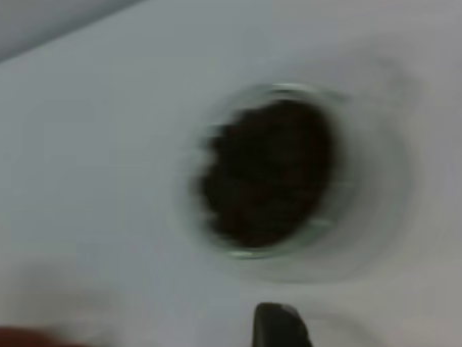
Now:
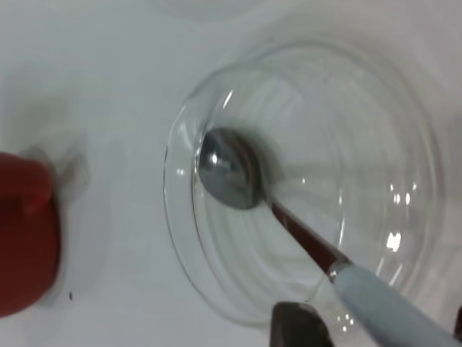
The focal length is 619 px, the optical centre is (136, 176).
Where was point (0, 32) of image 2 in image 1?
[22, 228]
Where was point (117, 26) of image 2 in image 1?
[163, 263]
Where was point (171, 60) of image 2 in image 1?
[213, 299]
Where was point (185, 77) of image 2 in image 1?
[224, 313]
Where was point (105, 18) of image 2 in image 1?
[152, 254]
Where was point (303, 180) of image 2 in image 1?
out of view
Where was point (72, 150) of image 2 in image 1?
[100, 339]
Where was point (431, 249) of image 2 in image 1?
out of view
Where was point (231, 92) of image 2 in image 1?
hidden
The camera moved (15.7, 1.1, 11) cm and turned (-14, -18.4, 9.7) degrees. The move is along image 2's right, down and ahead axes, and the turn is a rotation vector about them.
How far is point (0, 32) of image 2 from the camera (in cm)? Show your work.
Same point in image 1: (22, 228)
Lens distortion: small
Without the rotation = (22, 228) rotated by (14, 18.4, -9.7) degrees = (220, 77)
Disparity in x = 220 − 0 = 220 px
Pixels from centre = 220 − 136 = 84 px
Depth = (focal length × move right − pixels from centre × move ahead) ÷ disparity = (619 × 15.7 − 84 × 11) ÷ 220 = (9718.3 − 924) ÷ 220 = 8794.3 ÷ 220 = 40.0 cm
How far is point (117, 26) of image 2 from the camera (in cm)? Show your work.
Same point in image 1: (163, 263)
Lens distortion: small
Without the rotation = (163, 263) rotated by (14, 18.4, -9.7) degrees = (374, 87)
Disparity in x = 374 − 117 = 257 px
Pixels from centre = 374 − 136 = 238 px
Depth = (focal length × move right − pixels from centre × move ahead) ÷ disparity = (619 × 15.7 − 238 × 11) ÷ 257 = (9718.3 − 2618) ÷ 257 = 7100.3 ÷ 257 = 27.6 cm
